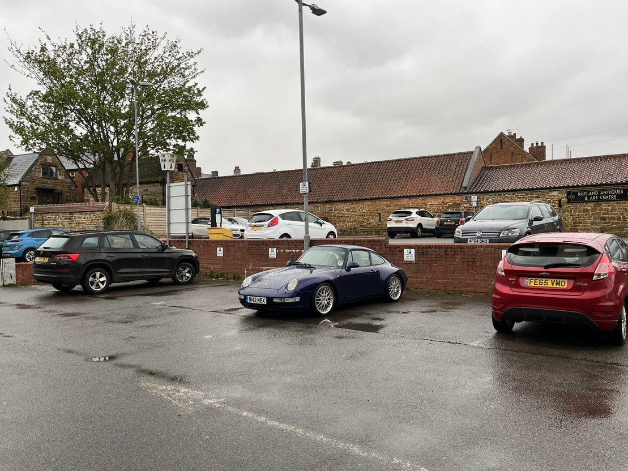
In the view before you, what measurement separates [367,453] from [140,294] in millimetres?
10724

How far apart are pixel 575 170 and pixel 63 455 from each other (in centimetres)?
3500

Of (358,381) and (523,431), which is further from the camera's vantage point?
(358,381)

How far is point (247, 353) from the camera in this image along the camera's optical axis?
6.69m

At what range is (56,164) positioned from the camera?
168 feet

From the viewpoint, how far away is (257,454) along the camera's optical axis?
3.63 m

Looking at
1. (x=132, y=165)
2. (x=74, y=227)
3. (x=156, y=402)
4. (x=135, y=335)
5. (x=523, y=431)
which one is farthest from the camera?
(x=132, y=165)

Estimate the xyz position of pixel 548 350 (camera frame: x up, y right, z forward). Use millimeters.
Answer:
(-1495, 3040, 6571)

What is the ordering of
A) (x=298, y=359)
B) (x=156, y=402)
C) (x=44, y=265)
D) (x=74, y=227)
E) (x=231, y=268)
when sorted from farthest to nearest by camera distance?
(x=74, y=227) > (x=231, y=268) > (x=44, y=265) > (x=298, y=359) > (x=156, y=402)

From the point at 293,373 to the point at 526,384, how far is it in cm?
247

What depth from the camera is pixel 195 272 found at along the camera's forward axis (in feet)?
52.6

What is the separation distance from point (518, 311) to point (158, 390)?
4.73 meters

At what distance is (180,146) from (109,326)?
3447 centimetres

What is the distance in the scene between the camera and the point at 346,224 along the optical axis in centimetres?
3856

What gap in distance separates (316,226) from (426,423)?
17.2 m

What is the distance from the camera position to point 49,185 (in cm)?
4997

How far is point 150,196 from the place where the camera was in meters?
49.6

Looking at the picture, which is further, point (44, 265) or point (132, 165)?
point (132, 165)

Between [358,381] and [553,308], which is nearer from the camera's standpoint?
[358,381]

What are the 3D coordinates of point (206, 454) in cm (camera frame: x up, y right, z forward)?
(-157, -76, 365)

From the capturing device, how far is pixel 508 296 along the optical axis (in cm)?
706

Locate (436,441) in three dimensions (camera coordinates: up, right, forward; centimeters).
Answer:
(-155, 92, 381)

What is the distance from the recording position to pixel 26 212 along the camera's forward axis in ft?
152
